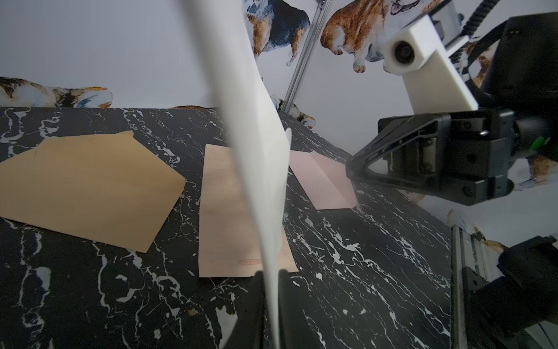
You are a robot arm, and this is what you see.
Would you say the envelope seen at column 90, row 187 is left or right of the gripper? left
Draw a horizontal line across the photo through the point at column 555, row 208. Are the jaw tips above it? no
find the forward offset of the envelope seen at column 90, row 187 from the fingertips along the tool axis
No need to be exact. 0.17m
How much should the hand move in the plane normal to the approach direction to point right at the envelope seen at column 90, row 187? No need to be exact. left 0.25m / down 0.05m
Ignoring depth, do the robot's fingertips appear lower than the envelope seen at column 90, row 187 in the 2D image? yes
